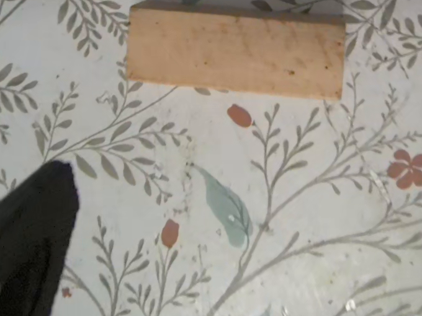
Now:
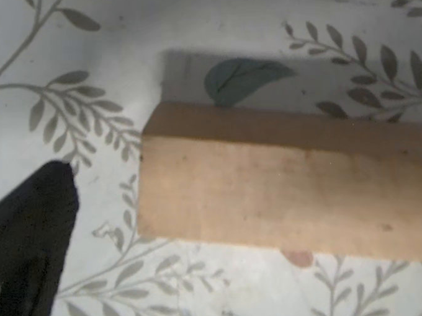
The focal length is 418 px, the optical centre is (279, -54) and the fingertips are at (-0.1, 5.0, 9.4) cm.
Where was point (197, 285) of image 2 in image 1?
[168, 141]
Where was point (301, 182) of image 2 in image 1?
[233, 39]
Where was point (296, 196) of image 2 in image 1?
[230, 50]
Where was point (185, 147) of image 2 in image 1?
[158, 16]
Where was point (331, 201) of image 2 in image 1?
[253, 53]
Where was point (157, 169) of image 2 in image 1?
[139, 31]
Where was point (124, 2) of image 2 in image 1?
out of view
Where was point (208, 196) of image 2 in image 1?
[172, 50]
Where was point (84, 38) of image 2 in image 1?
out of view
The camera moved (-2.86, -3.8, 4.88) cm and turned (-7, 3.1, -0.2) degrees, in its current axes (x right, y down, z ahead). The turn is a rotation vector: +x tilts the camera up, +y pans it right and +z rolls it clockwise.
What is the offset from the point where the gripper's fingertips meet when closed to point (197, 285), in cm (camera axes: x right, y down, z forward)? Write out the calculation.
Same point in image 1: (168, 141)
Lens distortion: small
Without the rotation = (168, 141) rotated by (7, -3.1, 0.2) degrees = (149, 84)
Parallax in y = 84 - 285 = -201 px
Pixels from centre = 84 - (-54) = 138 px
Depth = (focal length * move down - pixels from centre * move ahead) / parallax = (418 * (-3.8) - 138 * 4.88) / (-201) = (-1588.4 - 673.44) / (-201) = -2261.84 / (-201) = 11.3 cm
Right of the camera: about -2.2 cm
Down from the camera: about 8.6 cm
From the fingertips = (right, down, depth) - fingertips = (-2.2, 8.6, 11.3) - (-0.1, 5.0, 9.4) = (-2.1, 3.6, 1.9) cm
Between the fingers? no
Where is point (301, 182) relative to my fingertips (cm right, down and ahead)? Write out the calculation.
Same point in image 1: (233, 39)
Lens distortion: small
Without the rotation = (233, 39) rotated by (7, -3.1, 0.2) degrees = (211, -13)
Parallax in y = -13 - 182 = -195 px
Pixels from centre = -13 - (-54) = 41 px
Depth = (focal length * move down - pixels from centre * move ahead) / parallax = (418 * (-3.8) - 41 * 4.88) / (-195) = (-1588.4 - 200.08) / (-195) = -1788.48 / (-195) = 9.2 cm
Right of the camera: about 0.5 cm
Down from the camera: about 4.9 cm
From the fingertips = (right, down, depth) - fingertips = (0.5, 4.9, 9.2) - (-0.1, 5.0, 9.4) = (0.6, -0.1, -0.2) cm
Between the fingers? yes
